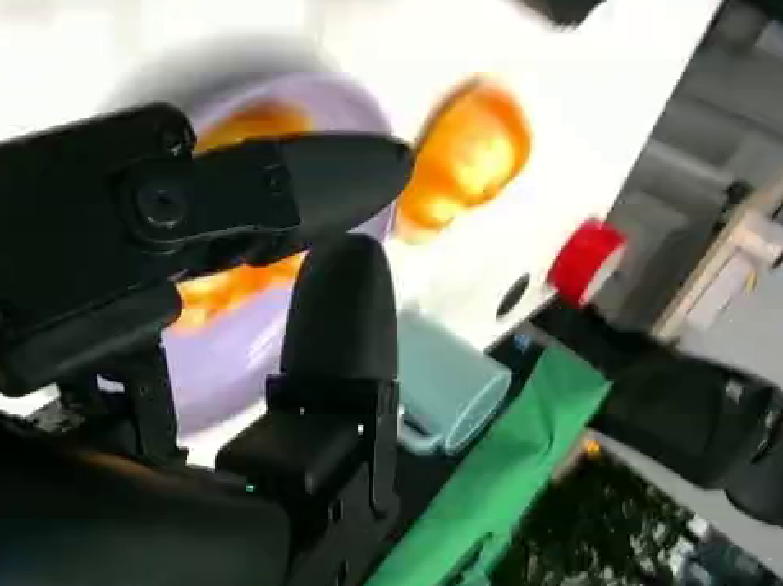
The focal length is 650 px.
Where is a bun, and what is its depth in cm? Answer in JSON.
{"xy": [471, 146], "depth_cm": 36.7}
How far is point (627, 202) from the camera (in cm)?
200.0
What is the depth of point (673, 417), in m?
1.28
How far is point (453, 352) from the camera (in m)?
0.49
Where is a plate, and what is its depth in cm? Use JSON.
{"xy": [224, 352], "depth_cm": 35.3}
